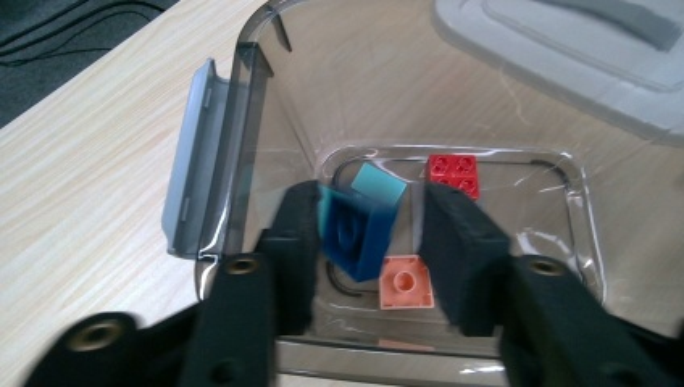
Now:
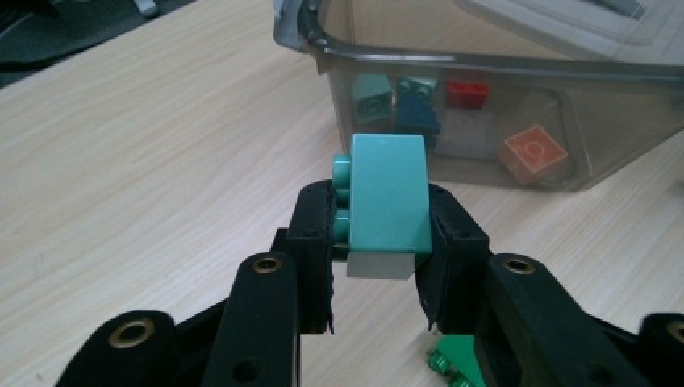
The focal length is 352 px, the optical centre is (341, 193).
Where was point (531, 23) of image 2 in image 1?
[534, 63]
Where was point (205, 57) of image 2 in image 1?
[132, 141]
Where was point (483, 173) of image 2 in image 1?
hidden
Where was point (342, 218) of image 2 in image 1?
moved
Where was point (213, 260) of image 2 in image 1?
out of view
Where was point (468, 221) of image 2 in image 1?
on the gripper
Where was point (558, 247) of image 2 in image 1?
out of view
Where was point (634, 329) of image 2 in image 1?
out of view
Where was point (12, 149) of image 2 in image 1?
out of view
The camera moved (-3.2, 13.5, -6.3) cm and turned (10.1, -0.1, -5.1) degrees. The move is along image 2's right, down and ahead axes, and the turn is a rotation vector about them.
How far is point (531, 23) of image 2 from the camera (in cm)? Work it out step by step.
In image 1: (534, 63)
Lens distortion: small
Corrected for the turn = (534, 63) rotated by (-10.1, 0.1, 5.1) degrees = (534, 146)
Disparity in y = 146 - 23 = 123 px
Pixels from centre = 146 - 193 = -47 px
Depth = (focal length * move down - pixels from centre * move ahead) / disparity = (352 * 13.5 - (-47) * (-6.3)) / 123 = (4752 - 296.1) / 123 = 4455.9 / 123 = 36.2 cm
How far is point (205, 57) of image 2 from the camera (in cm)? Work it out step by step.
In image 1: (132, 141)
Lens distortion: small
Corrected for the turn = (132, 141) rotated by (-10.1, 0.1, 5.1) degrees = (139, 185)
Disparity in y = 185 - 57 = 128 px
Pixels from centre = 185 - 193 = -8 px
Depth = (focal length * move down - pixels from centre * move ahead) / disparity = (352 * 13.5 - (-8) * (-6.3)) / 128 = (4752 - 50.4) / 128 = 4701.6 / 128 = 36.7 cm
